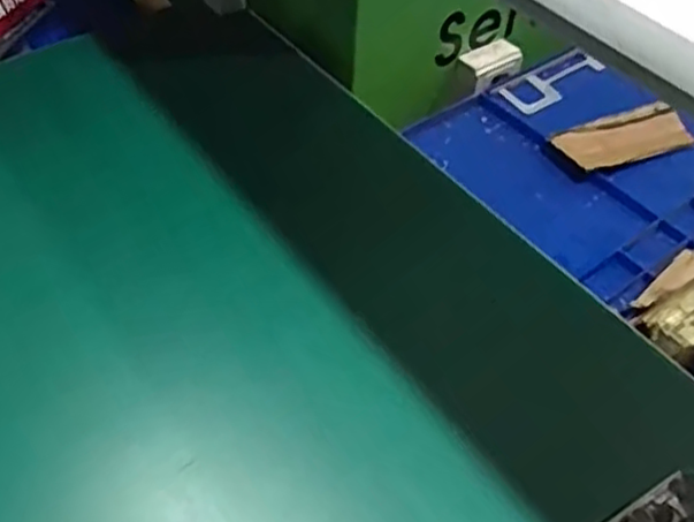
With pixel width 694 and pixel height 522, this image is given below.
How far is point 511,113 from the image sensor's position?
0.918 metres

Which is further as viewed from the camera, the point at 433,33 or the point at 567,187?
the point at 433,33

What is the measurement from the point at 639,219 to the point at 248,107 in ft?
1.366

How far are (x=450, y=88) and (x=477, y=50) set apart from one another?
0.058m

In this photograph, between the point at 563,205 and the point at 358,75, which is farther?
the point at 358,75

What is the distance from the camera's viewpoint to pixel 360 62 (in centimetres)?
92.3

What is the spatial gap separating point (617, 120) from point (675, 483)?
1.597 feet

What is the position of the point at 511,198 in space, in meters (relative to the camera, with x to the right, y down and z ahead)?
(0.174, -0.066, 0.838)

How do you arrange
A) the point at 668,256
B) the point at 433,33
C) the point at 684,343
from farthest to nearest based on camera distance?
the point at 433,33 > the point at 668,256 > the point at 684,343

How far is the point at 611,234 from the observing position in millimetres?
805

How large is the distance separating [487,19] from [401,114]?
0.160m

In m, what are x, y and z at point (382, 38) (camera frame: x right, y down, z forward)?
(0.041, -0.256, 0.913)

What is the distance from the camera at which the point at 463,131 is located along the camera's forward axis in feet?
2.949

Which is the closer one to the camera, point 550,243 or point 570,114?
point 550,243

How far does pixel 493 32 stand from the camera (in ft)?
3.338

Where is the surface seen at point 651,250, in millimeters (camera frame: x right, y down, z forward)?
(302, -10, 786)

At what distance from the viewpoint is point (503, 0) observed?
98.3 cm

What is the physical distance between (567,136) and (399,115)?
0.806ft

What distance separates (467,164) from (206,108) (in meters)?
0.288

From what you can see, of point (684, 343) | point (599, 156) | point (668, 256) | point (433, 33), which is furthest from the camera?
point (433, 33)

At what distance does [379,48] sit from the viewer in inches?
36.37

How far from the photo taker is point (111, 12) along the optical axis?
1.076 meters

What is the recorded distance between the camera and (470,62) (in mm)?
1005
